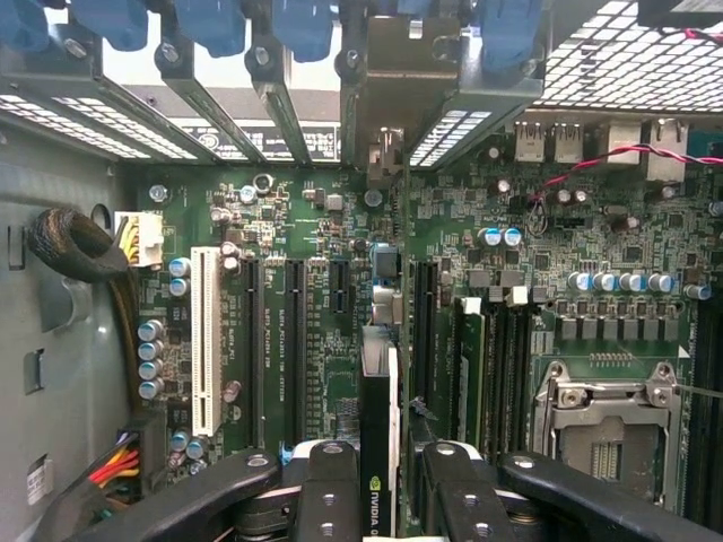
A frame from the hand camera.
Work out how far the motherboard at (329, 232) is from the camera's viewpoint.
21.1 cm.
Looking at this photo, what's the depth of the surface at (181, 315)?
20.9 cm.
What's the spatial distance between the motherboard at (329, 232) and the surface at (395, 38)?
12.1 cm.
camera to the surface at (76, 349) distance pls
17.4 cm.
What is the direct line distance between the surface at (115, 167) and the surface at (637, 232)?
24.7 cm.
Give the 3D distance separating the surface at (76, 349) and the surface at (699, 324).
28.6 cm.
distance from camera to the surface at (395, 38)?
9.6 cm.
